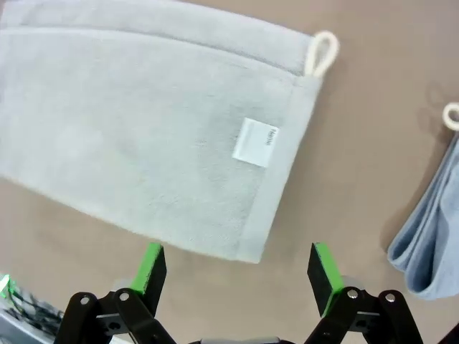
How wide is the white label, for grasping purposes (inches)? Just the number.

1.1

What distance is the white label from the camera at (inches)? Just the number.

7.6

